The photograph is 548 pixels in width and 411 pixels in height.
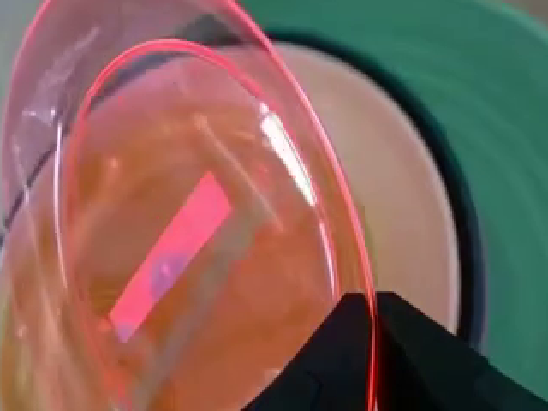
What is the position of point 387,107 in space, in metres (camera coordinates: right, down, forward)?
(0.037, -0.032, 0.178)

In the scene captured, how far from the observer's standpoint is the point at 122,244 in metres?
0.16

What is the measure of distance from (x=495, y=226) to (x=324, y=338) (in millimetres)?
131

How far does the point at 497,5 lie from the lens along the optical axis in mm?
179

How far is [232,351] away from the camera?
0.476 feet

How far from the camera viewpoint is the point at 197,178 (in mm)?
148

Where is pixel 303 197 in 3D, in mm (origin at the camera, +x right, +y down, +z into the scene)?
(7, -2, 133)

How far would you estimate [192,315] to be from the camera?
152mm

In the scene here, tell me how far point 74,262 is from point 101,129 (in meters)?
0.04

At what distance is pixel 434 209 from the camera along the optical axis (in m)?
0.16

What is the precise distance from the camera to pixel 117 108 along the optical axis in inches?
6.36

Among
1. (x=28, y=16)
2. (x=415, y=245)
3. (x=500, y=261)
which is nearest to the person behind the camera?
(x=415, y=245)

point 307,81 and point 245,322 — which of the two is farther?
point 307,81

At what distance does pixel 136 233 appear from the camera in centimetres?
16.0

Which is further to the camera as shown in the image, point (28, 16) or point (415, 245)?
point (28, 16)

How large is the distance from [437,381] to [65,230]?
0.14m

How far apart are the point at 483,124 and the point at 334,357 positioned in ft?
0.49

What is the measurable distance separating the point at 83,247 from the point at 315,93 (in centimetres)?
9.2

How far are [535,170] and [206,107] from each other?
11.4cm

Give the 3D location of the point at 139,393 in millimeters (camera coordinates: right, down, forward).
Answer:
(-38, 54, 161)

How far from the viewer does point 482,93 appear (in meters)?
0.20

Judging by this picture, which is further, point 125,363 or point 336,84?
point 336,84

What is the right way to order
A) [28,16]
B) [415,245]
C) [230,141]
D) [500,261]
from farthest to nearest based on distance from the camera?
[28,16]
[500,261]
[415,245]
[230,141]
